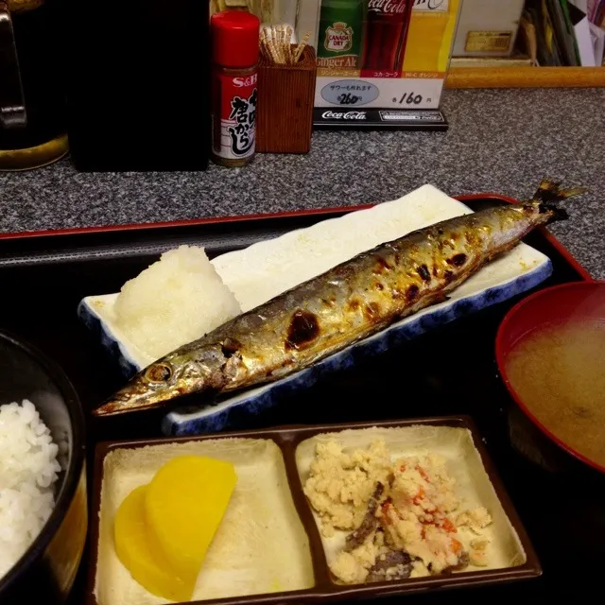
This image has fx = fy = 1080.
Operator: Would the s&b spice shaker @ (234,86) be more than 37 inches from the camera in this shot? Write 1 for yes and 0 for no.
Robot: 0
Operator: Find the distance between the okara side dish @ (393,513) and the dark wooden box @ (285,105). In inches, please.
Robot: 12.9 inches
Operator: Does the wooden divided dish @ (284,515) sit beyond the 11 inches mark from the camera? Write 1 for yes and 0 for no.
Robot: 1
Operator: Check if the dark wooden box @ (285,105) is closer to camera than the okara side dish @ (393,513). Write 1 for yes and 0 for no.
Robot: 0
